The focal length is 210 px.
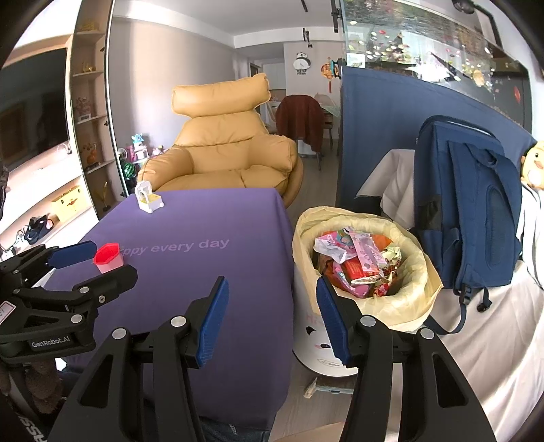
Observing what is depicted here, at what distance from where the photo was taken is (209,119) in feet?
3.787

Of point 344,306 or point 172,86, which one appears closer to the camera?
point 344,306

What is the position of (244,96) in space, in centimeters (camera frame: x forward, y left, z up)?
(111.9, 17.4, 82.2)

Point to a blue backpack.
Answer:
(466,211)

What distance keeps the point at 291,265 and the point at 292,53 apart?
4741 mm

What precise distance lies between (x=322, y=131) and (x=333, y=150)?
1.553m

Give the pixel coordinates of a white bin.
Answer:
[316, 343]

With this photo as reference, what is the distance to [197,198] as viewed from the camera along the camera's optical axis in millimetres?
590

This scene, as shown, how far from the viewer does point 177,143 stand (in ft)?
3.677

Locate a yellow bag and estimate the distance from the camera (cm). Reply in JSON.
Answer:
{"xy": [418, 299], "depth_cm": 23.0}

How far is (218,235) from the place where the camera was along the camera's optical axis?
1.420 ft

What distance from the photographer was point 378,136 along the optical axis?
1.906ft

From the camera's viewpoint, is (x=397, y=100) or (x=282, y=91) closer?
(x=397, y=100)

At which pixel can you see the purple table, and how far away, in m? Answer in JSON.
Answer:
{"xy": [204, 272], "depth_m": 0.341}

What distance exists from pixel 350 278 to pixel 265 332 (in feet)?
0.431

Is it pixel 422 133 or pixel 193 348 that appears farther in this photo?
pixel 422 133

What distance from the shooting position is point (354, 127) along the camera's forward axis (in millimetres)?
592

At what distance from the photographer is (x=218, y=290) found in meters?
0.102

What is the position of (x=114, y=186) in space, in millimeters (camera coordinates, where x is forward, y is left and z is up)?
(1717, 1660, 439)

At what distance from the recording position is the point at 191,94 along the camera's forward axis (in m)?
1.057

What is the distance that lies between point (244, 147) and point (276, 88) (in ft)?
15.376
